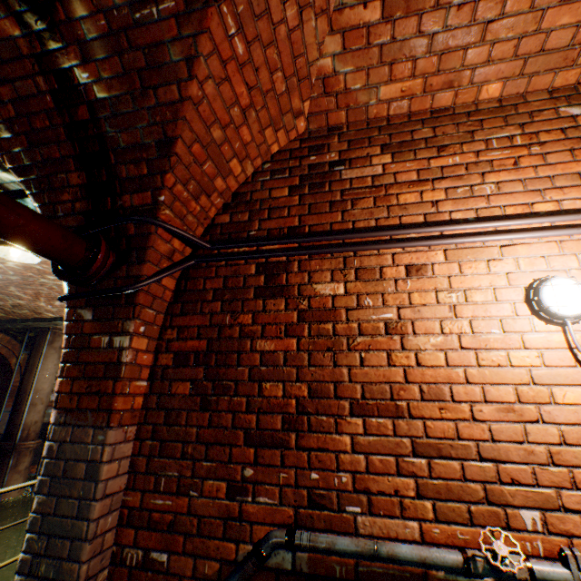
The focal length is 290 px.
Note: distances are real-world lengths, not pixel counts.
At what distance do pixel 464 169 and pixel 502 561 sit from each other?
2141 mm

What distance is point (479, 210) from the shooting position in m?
1.88

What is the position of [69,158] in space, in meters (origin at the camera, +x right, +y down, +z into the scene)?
(-1.48, -0.89, 1.95)

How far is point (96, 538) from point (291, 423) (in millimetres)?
1224

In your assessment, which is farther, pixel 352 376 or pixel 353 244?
pixel 353 244

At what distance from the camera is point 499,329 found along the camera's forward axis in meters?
1.63

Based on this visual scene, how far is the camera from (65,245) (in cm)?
175

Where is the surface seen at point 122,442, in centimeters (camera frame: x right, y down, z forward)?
(-103, 93, 178)

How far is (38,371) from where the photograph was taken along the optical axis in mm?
10852

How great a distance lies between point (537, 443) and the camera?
143cm

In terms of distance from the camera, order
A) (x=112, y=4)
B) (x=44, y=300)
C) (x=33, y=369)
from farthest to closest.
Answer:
(x=33, y=369) > (x=44, y=300) > (x=112, y=4)

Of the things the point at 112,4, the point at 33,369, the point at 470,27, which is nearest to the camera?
the point at 112,4

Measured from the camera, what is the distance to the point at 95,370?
72.7 inches

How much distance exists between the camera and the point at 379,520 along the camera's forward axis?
57.7 inches

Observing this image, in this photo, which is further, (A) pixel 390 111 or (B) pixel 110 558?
(A) pixel 390 111

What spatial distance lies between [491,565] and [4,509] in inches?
583

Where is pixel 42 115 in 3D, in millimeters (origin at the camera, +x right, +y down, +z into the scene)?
(-1610, -1133, 1884)

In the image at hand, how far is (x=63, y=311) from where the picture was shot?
28.1 feet

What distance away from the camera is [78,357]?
190cm

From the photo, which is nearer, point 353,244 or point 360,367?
point 360,367

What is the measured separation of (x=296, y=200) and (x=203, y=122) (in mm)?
800

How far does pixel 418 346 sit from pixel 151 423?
1.75 meters

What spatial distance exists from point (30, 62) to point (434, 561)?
3.43 metres
